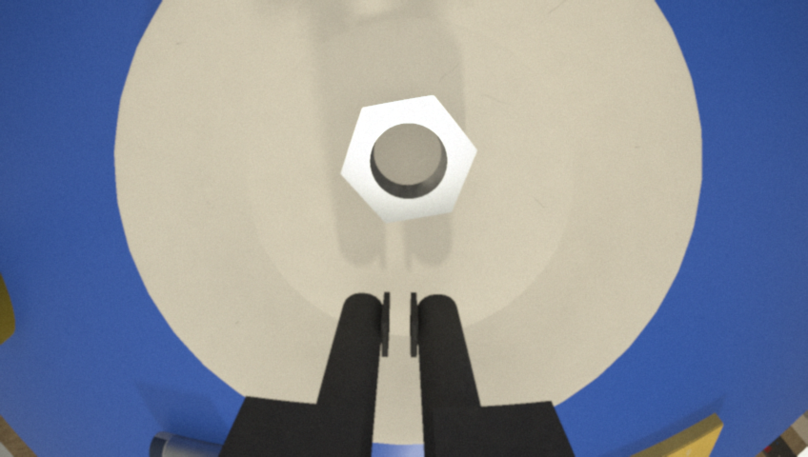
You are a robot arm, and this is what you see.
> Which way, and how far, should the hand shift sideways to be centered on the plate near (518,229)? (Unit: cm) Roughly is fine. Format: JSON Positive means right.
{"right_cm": 4}
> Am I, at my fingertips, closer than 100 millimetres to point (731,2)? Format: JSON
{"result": false}
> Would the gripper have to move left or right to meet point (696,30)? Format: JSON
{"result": "right"}
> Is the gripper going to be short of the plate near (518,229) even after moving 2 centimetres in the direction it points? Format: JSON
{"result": false}
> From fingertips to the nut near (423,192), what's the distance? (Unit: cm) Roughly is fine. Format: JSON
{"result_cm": 4}
